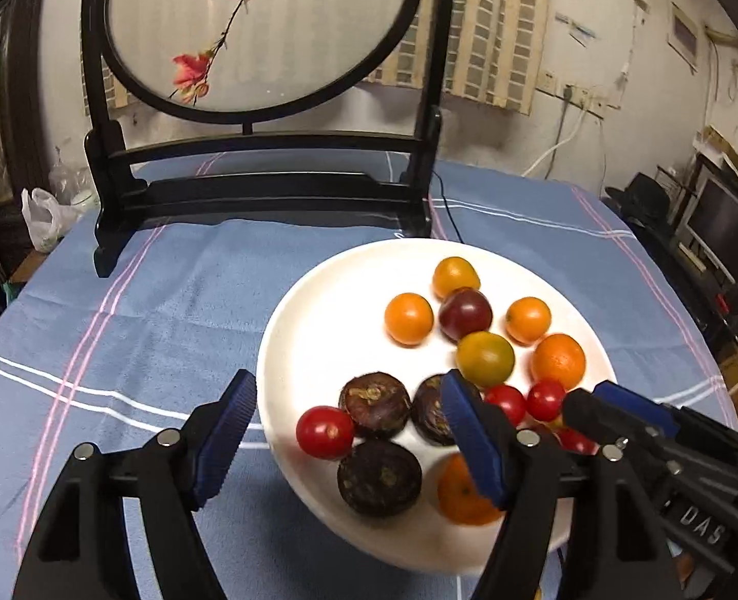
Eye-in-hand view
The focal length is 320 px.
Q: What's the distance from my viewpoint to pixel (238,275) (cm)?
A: 26.2 cm.
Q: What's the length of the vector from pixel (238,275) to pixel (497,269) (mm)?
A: 232 mm.
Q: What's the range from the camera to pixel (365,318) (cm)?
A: 23.5 cm.
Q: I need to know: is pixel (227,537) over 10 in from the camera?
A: No.
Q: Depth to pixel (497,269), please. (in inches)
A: 10.5 in.
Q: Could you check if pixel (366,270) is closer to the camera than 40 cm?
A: Yes.
